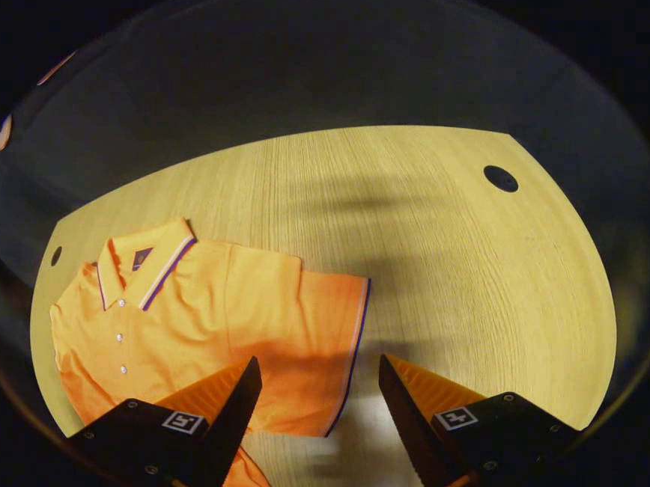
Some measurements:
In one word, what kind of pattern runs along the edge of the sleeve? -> Stripes
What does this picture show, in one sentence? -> A wide-angle view shows an orange polo shirt lying on a light wooden table, with two black and orange gripper fingers reaching in from the bottom.
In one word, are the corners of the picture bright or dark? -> Dark
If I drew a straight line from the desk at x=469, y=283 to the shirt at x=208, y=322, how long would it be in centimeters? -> 22.6 centimetres
